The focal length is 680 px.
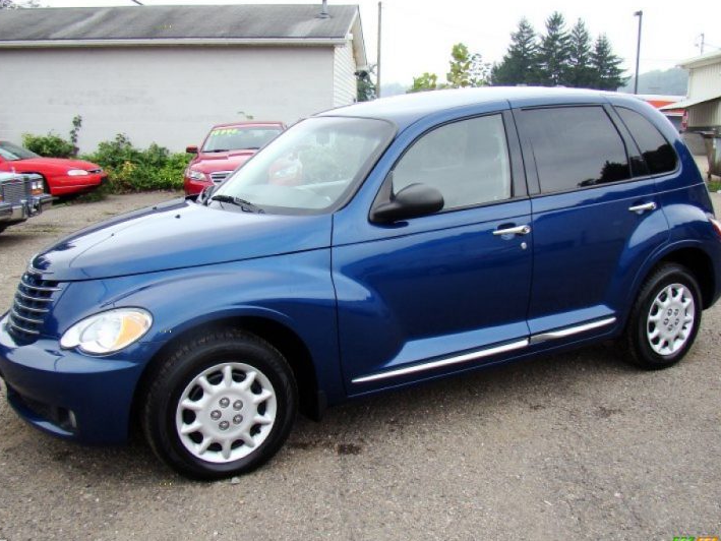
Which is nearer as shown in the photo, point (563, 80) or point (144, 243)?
point (144, 243)

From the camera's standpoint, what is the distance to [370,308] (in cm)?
340

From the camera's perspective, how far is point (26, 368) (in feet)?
10.0

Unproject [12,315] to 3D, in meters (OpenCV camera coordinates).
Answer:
(-1.75, 0.23, 3.43)

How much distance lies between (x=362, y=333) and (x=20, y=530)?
173 centimetres

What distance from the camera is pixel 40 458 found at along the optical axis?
3.48 m

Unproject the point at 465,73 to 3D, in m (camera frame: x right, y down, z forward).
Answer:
(6.34, -11.90, 41.33)

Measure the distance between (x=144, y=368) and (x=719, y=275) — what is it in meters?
3.82

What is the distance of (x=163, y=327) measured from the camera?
9.80 ft

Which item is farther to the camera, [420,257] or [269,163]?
[269,163]

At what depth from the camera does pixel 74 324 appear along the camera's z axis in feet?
9.89

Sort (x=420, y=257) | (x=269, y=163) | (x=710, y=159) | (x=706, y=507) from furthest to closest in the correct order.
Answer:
(x=710, y=159) → (x=269, y=163) → (x=420, y=257) → (x=706, y=507)

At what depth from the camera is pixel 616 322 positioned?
427 cm

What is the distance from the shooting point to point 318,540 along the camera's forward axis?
2802 mm

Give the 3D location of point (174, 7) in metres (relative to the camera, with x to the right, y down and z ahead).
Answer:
(-6.07, -8.57, 22.34)

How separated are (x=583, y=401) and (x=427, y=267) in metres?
1.41

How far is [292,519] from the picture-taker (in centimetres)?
295

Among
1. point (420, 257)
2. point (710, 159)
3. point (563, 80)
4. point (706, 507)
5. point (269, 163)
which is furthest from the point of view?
point (563, 80)

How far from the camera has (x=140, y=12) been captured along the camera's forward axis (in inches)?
843

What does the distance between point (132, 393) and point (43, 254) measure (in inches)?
39.0

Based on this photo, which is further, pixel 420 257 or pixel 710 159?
pixel 710 159

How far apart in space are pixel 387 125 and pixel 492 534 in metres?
2.17

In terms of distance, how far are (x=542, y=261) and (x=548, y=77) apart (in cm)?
8001
